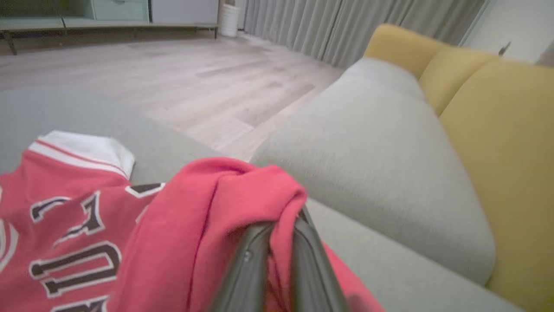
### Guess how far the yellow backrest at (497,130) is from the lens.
around 62.8 centimetres

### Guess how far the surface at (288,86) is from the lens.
around 188.0 centimetres

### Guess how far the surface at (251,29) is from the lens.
around 347.9 centimetres

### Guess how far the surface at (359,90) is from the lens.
around 91.8 centimetres

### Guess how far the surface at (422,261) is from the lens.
around 29.3 centimetres

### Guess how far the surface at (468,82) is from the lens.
around 100.6 centimetres

